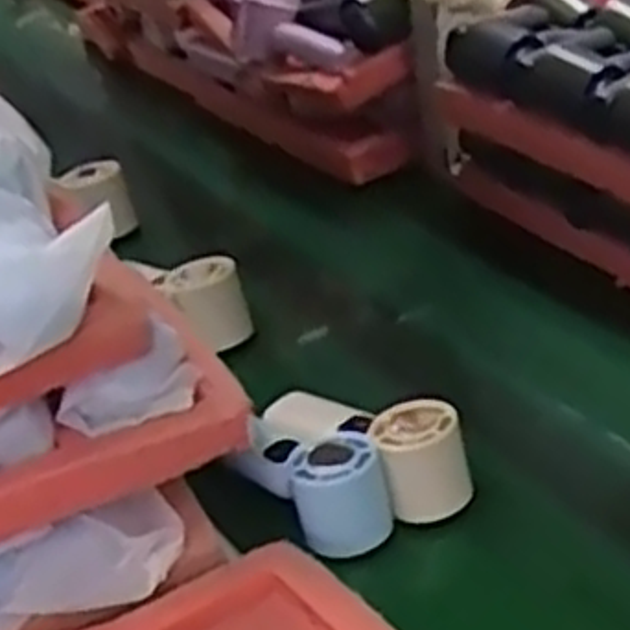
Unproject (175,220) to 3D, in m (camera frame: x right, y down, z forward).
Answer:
(-0.201, -0.135, 1.754)

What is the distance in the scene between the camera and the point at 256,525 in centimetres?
68.4

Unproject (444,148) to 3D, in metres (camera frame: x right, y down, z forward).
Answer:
(0.124, -0.157, 1.118)

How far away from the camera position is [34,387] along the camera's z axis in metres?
0.588

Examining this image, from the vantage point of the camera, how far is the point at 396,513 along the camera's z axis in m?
0.686

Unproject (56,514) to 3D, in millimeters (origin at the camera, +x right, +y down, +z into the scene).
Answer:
(-135, 105, 610)

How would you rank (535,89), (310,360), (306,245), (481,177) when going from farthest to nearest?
(306,245) > (310,360) > (481,177) > (535,89)

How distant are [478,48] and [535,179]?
0.119 meters

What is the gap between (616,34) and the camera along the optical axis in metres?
0.978

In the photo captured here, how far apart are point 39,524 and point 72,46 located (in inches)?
65.45

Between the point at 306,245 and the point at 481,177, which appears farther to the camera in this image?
the point at 306,245

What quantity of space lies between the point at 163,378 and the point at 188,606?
12.4 centimetres

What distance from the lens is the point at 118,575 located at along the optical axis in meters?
0.626

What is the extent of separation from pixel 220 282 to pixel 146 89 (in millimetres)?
758

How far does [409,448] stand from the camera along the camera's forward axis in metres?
0.680

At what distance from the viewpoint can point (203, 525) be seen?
66.5cm

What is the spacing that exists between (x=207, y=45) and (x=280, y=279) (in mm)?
310

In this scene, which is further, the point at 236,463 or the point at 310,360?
the point at 310,360

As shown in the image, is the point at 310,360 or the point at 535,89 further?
the point at 310,360

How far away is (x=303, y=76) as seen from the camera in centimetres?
113.8

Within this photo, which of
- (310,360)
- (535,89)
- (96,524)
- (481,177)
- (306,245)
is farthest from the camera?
(306,245)

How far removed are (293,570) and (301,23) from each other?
0.739m

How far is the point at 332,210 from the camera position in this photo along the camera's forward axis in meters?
1.492
